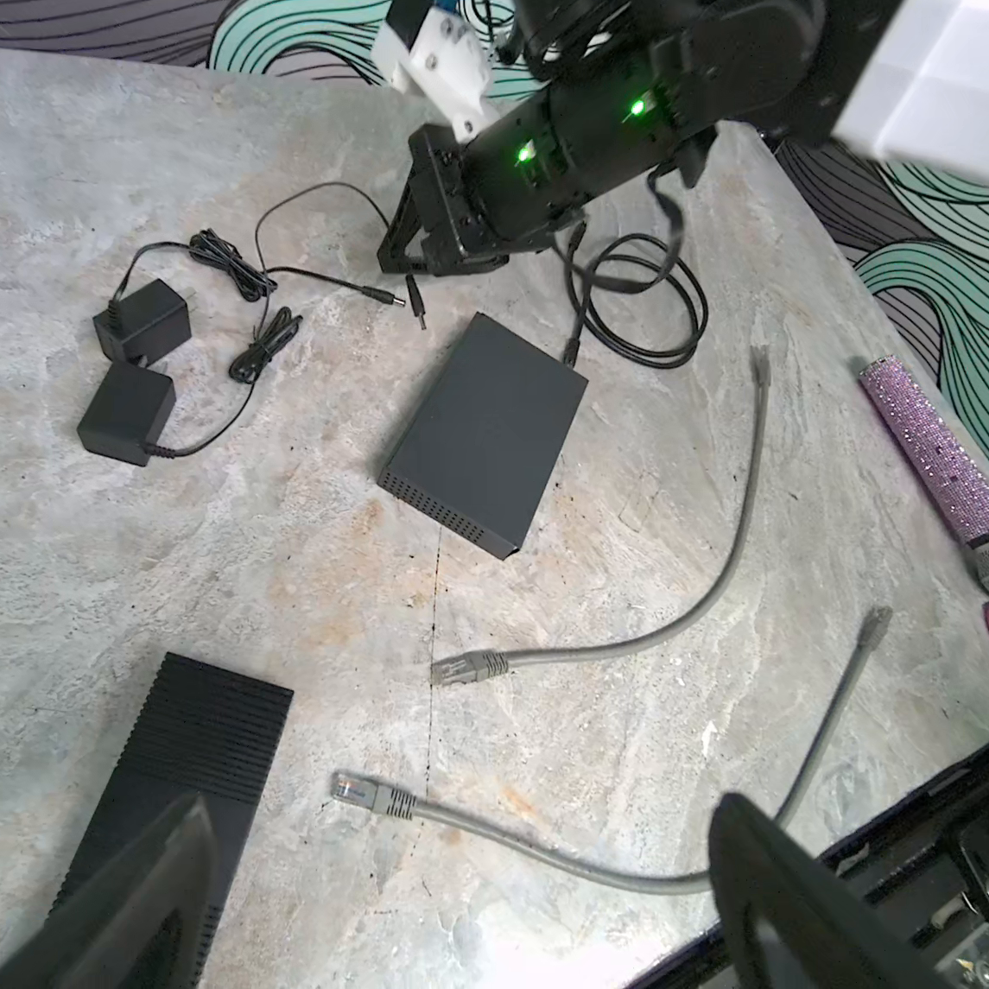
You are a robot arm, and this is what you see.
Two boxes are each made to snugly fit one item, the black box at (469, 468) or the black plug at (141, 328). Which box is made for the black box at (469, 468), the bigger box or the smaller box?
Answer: the bigger box
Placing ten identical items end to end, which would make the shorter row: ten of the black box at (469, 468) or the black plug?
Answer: the black plug
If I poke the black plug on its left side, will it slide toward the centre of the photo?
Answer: yes
